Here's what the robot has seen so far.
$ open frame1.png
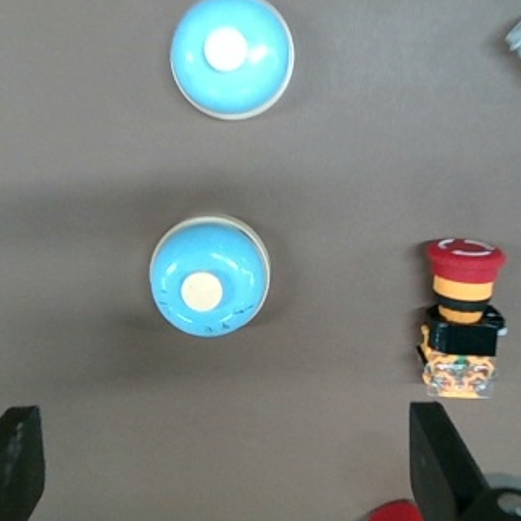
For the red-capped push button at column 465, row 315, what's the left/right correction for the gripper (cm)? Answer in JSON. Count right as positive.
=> {"right_cm": 11.2}
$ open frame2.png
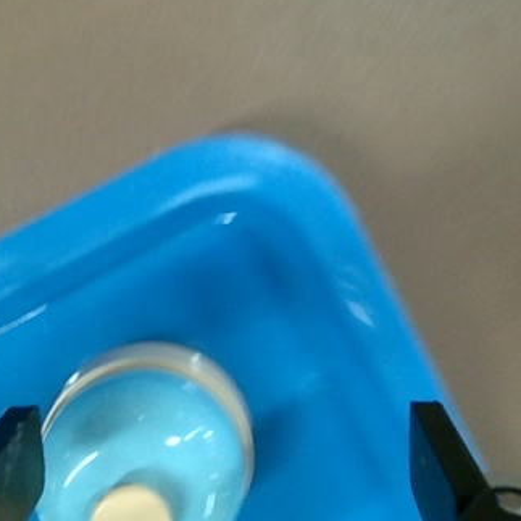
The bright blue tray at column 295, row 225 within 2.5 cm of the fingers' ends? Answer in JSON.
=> {"answer": false}
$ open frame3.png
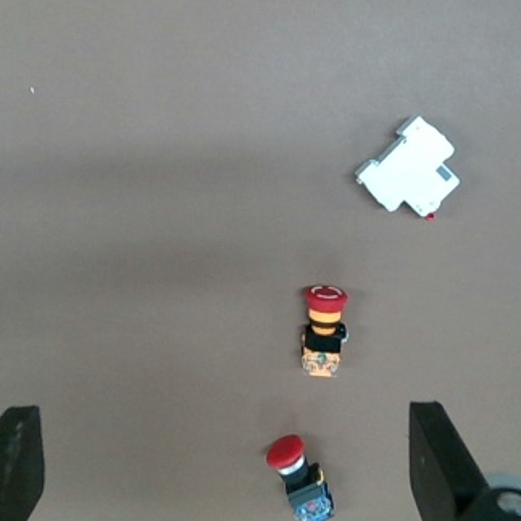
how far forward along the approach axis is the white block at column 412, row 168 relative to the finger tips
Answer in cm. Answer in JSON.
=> {"answer_cm": 37.3}
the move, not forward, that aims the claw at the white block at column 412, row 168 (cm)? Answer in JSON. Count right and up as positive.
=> {"right_cm": 13.8, "up_cm": 3.3}
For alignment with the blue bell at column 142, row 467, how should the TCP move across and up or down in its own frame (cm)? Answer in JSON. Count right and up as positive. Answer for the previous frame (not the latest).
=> {"right_cm": -2.1, "up_cm": -1.2}
